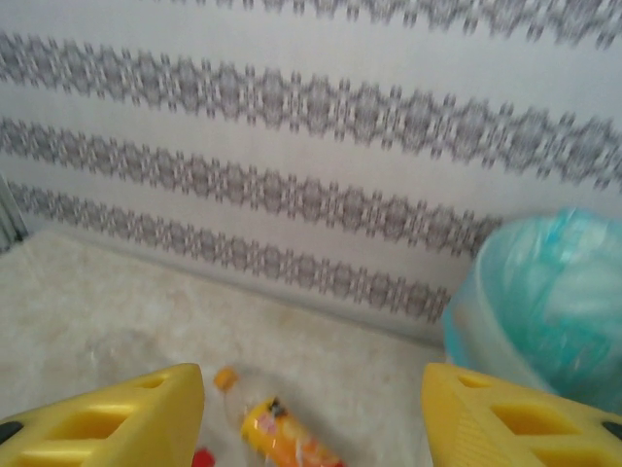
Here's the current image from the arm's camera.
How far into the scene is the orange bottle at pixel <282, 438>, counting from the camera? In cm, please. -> ~42.0 centimetres
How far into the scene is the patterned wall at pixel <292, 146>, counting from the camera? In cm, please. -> ~50.7 centimetres
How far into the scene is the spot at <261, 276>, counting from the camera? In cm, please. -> ~66.0 centimetres
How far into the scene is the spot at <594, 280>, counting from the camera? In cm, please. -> ~37.4 centimetres
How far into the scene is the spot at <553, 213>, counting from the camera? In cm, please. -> ~44.8 centimetres
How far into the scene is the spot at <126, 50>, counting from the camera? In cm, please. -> ~50.3 centimetres
